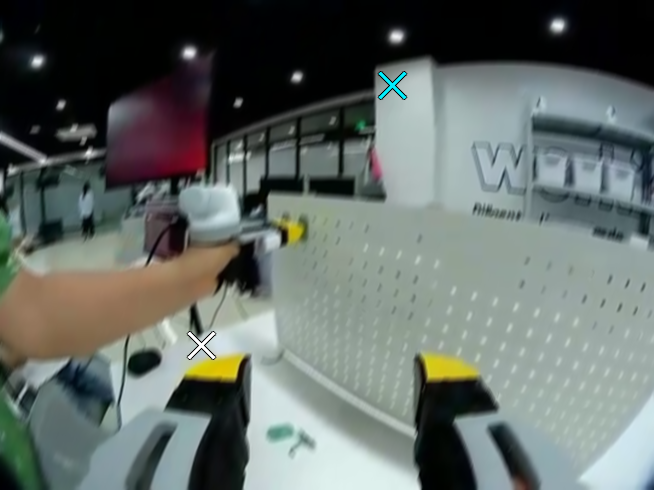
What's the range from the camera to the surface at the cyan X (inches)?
It's 93.0 inches away.
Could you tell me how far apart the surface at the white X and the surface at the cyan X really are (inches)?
Roughly 114.5 inches.
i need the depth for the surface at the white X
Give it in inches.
Approximately 22.3 inches.
